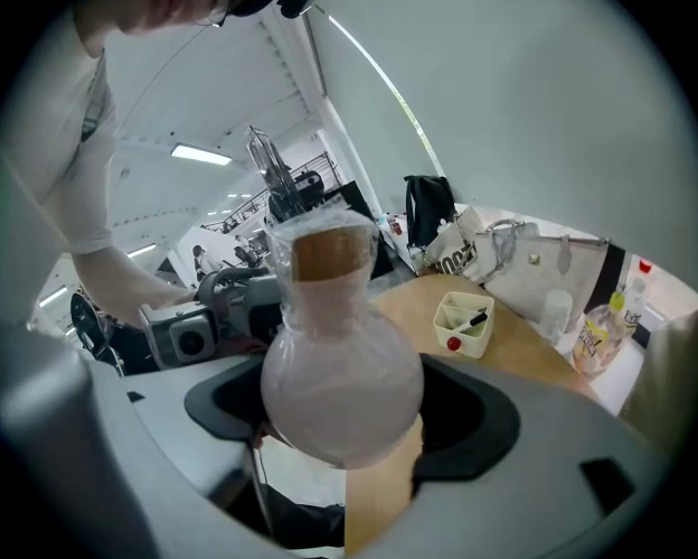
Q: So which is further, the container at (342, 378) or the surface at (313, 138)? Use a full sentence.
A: Of the pair the container at (342, 378) and the surface at (313, 138), the one farther out is the surface at (313, 138).
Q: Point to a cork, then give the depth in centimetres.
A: (332, 254), 6.9 cm
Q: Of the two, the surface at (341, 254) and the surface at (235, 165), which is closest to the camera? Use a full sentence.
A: Measured from the camera, the closer of the surface at (341, 254) and the surface at (235, 165) is the surface at (341, 254).
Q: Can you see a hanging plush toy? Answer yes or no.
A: no
